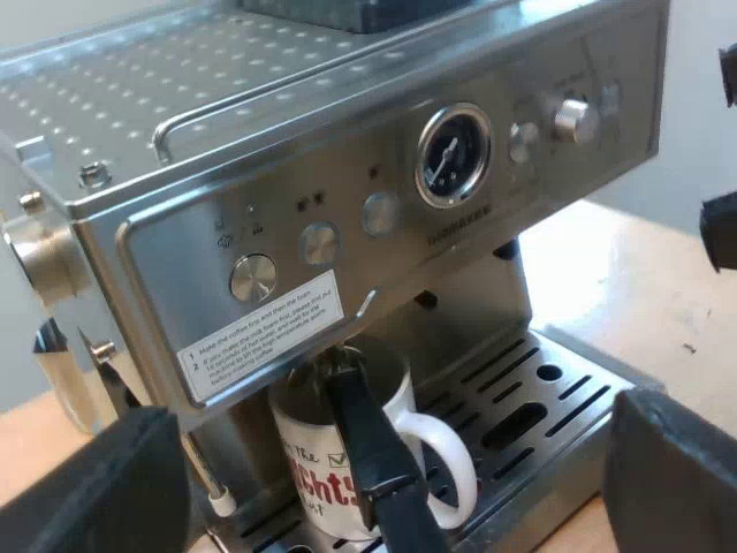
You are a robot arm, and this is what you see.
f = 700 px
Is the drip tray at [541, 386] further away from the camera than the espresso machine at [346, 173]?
yep
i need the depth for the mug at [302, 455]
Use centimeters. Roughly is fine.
38 cm
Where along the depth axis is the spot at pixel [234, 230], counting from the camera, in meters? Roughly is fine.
0.24 m
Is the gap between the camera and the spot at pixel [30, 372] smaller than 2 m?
yep
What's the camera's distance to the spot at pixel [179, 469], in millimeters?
115 mm
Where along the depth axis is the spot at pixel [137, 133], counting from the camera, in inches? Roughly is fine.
10 in
